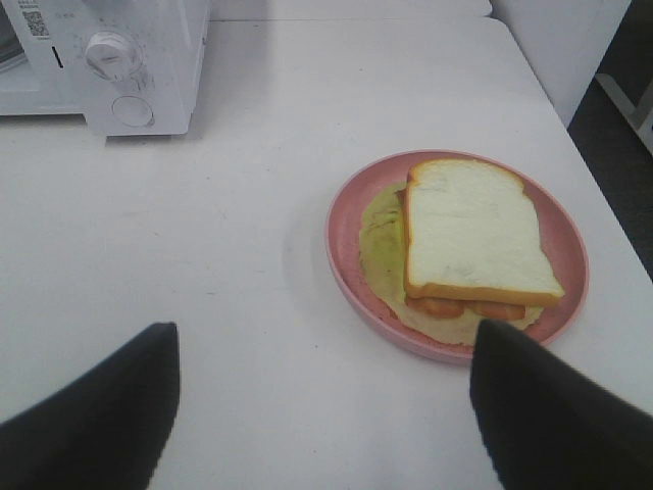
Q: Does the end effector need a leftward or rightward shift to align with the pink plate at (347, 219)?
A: right
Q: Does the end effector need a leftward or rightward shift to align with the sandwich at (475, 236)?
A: right
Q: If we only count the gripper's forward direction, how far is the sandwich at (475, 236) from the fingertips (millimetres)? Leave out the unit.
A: 256
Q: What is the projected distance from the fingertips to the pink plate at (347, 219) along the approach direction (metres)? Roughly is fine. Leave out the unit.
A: 0.31
